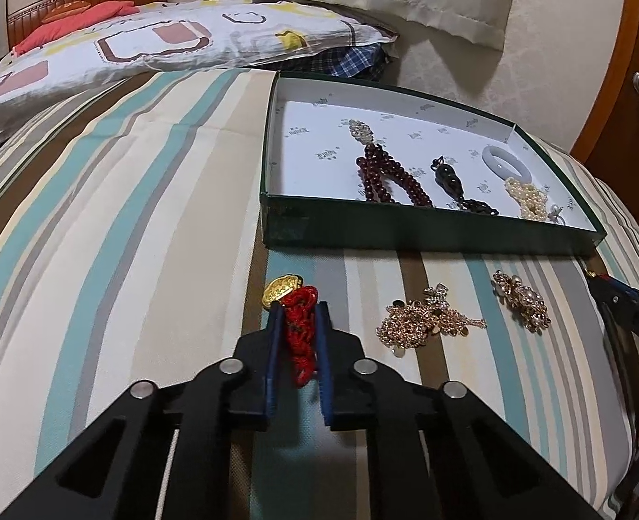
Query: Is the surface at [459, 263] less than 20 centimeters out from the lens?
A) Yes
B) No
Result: A
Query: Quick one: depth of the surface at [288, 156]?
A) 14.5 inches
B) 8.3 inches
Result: B
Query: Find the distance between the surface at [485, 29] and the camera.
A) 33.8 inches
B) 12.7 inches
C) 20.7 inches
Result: C
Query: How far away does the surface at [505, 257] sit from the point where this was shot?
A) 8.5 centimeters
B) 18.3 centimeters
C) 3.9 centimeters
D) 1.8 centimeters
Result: B
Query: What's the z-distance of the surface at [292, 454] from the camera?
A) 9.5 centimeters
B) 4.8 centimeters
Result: A
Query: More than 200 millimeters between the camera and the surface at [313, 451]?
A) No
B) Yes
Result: A
